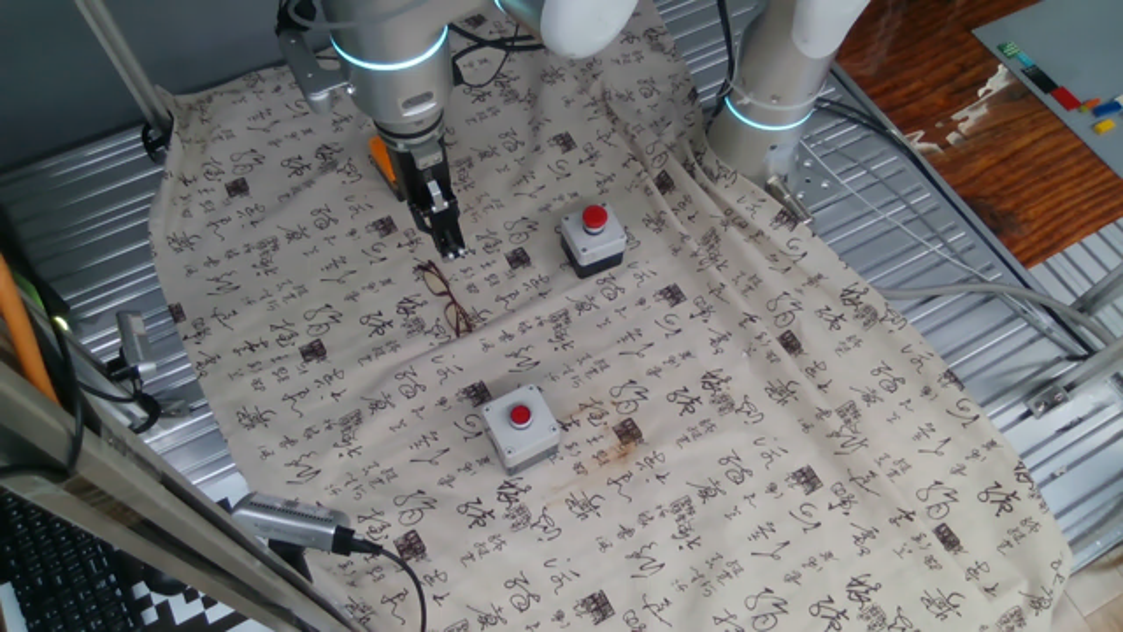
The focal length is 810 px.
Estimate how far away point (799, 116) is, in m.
1.070
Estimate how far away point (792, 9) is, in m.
0.904
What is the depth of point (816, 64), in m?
0.984
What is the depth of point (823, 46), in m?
0.958
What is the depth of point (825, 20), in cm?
90.7
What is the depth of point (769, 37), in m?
0.968
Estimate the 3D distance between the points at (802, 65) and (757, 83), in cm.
6.4
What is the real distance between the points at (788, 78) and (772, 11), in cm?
9.0
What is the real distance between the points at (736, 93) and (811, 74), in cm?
10.5
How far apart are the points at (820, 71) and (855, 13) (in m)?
0.087
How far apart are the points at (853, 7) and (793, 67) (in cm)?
9.5
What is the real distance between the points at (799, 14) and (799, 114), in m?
0.185
